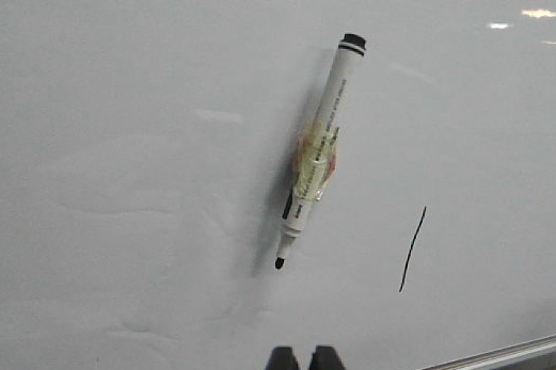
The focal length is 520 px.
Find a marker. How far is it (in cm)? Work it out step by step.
Location: (317, 148)
Edge pixels: (293, 243), (348, 33)
Span in pixels = √((348 - 293)² + (243 - 33)²) = 217 px
Real span ≈ 12.5 cm
Distance from the camera = focal length · real span / span in pixels = 520 · 12.5 / 217 = 30.0 cm
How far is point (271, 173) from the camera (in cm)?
30.3
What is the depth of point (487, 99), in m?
0.38
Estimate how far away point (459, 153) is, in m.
0.38
